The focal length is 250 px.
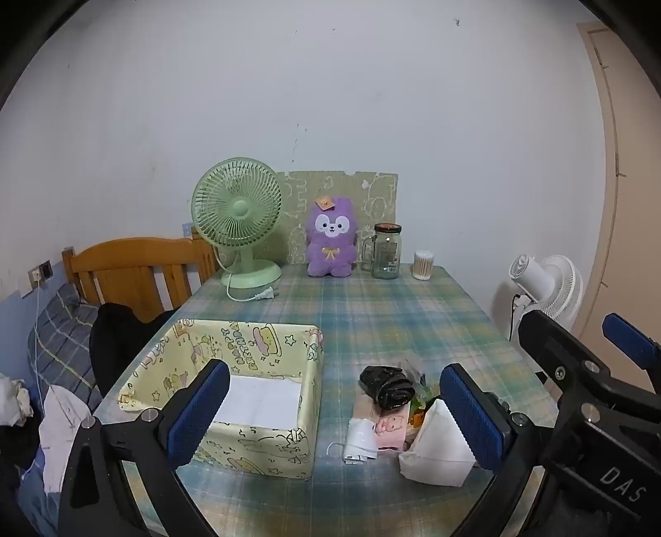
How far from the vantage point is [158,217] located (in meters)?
0.696

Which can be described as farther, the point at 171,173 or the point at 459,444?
the point at 171,173

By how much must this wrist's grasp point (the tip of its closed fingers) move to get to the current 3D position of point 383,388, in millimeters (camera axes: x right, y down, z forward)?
(55, 72, 125)

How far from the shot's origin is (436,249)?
76.1 cm

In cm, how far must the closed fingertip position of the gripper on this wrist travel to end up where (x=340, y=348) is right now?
29.0

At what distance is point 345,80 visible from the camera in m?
0.542

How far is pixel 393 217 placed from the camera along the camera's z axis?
0.722m

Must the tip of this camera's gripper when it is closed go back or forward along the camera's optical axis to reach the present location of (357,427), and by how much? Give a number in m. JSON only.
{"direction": "forward", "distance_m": 0.124}

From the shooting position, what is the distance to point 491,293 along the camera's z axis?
827mm

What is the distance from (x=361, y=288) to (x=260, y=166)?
0.373 meters

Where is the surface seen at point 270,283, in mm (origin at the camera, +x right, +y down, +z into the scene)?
(-164, -16, 648)

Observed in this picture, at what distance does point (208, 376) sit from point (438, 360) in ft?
1.216

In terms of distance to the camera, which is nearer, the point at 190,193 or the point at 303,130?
the point at 303,130

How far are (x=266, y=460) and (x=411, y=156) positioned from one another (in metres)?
0.763

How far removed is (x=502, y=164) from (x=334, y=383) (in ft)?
2.745

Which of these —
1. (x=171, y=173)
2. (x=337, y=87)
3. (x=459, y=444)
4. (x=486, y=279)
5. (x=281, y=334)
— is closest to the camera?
(x=459, y=444)

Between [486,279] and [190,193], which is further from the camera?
[486,279]

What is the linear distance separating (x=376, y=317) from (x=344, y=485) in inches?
13.34

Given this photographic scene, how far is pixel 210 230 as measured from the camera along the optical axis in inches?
20.04

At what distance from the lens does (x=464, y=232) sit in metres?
0.735

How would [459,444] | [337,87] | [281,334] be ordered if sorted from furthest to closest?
1. [337,87]
2. [281,334]
3. [459,444]

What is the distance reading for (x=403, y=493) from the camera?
188 millimetres

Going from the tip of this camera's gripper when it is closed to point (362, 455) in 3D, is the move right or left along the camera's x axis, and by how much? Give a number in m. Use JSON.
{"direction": "right", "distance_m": 0.030}

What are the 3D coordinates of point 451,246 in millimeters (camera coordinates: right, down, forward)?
(382, -139, 756)

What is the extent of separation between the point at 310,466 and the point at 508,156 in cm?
96.0

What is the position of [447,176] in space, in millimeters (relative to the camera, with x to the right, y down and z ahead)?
(345, -342, 663)

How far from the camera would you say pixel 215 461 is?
197 millimetres
